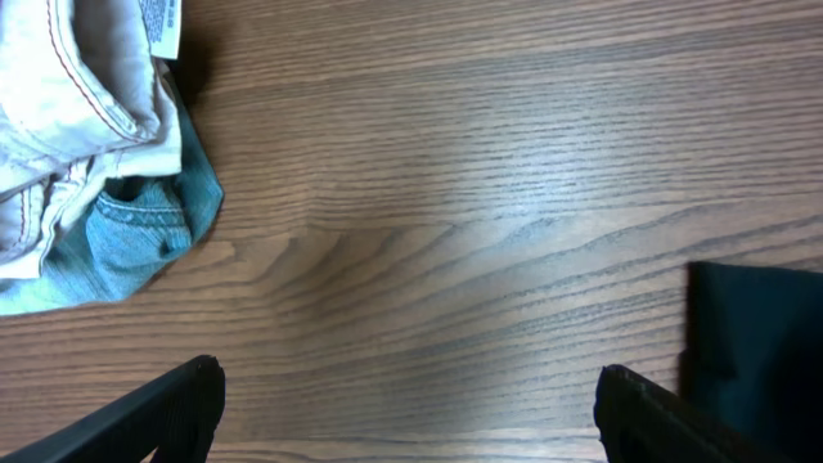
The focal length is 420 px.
(1) Which is farther from the fingertips of the gripper in this image, the light blue garment at [144, 223] or the small white tag?
Solution: the small white tag
(2) Hey, can you tell whether the gripper is left or right of the dark fabric at [752, 373] in this picture?
Solution: left
(3) On screen, must the dark fabric at [752, 373] move down or up to reach the small white tag?
Solution: up
